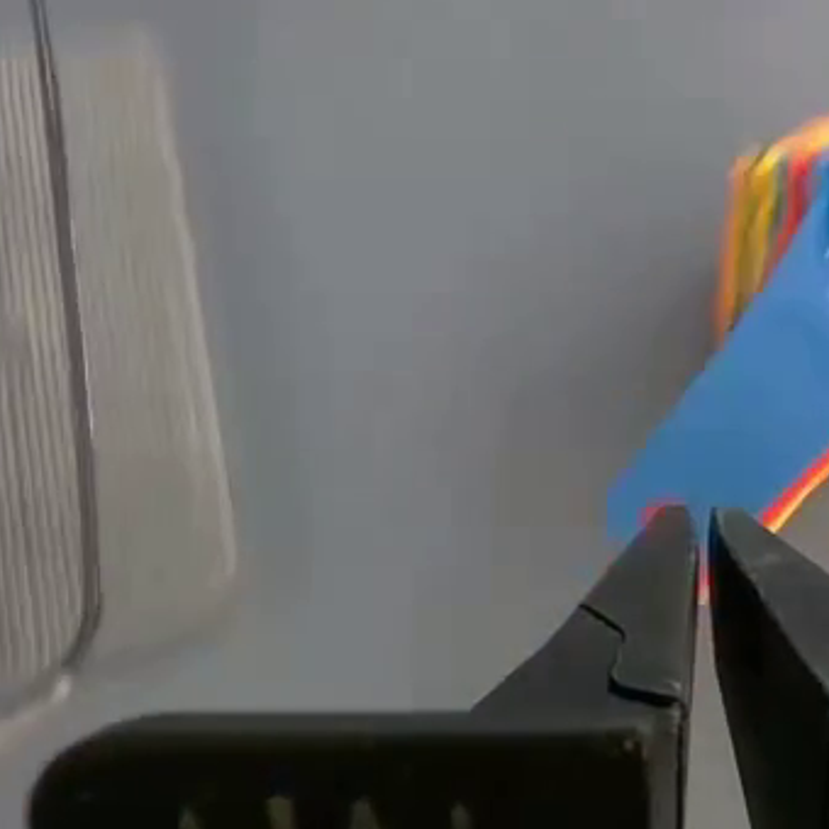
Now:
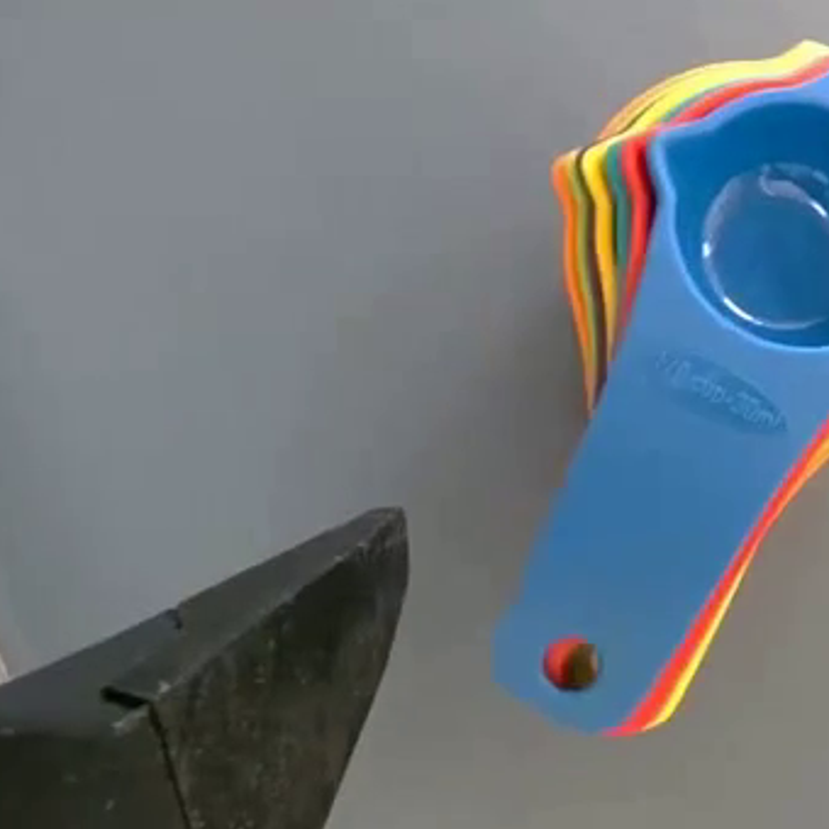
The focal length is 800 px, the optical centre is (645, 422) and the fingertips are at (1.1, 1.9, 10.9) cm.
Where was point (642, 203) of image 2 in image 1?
[795, 205]
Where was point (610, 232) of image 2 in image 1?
[766, 220]
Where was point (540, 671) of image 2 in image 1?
[638, 522]
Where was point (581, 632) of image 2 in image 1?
[674, 502]
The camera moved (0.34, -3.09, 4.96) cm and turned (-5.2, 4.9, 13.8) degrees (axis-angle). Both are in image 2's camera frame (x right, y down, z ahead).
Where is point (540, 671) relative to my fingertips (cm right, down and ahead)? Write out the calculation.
Match in image 1: (638, 522)
Lens distortion: small
With the camera's turn undone = (638, 522) rotated by (5.2, -4.9, -13.8) degrees = (586, 457)
Shift in y = 457 - 671 = -214 px
Pixels from centre = 457 - 422 = 35 px
Depth = (focal length × move down - pixels from centre × move ahead) / shift = (800 × (-3.09) - 35 × 4.96) / (-214) = (-2472 - 173.6) / (-214) = -2645.6 / (-214) = 12.4 cm
Right of the camera = (x - centre x) × depth / focal length = (540 - 645) × 12.4 / 800 = -1.6 cm
Down from the camera = (y - centre y) × depth / focal length = (671 - 422) × 12.4 / 800 = 3.9 cm
From the fingertips = (right, down, depth) - fingertips = (-1.6, 3.9, 12.4) - (1.1, 1.9, 10.9) = (-2.7, 2.0, 1.5) cm
Would closing now pinch that exact spot? no
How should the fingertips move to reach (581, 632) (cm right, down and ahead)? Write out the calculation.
Match in image 1: (674, 502)
Lens distortion: small
With the camera's turn undone = (674, 502) rotated by (5.2, -4.9, -13.8) degrees = (616, 429)
Shift in y = 429 - 632 = -203 px
Pixels from centre = 429 - 422 = 7 px
Depth = (focal length × move down - pixels from centre × move ahead) / shift = (800 × (-3.09) - 7 × 4.96) / (-203) = (-2472 - 34.72) / (-203) = -2506.72 / (-203) = 12.3 cm
Right of the camera = (x - centre x) × depth / focal length = (581 - 645) × 12.3 / 800 = -1.0 cm
Down from the camera = (y - centre y) × depth / focal length = (632 - 422) × 12.3 / 800 = 3.2 cm
From the fingertips = (right, down, depth) - fingertips = (-1.0, 3.2, 12.3) - (1.1, 1.9, 10.9) = (-2.1, 1.3, 1.4) cm
Would closing now pinch that exact spot? maybe
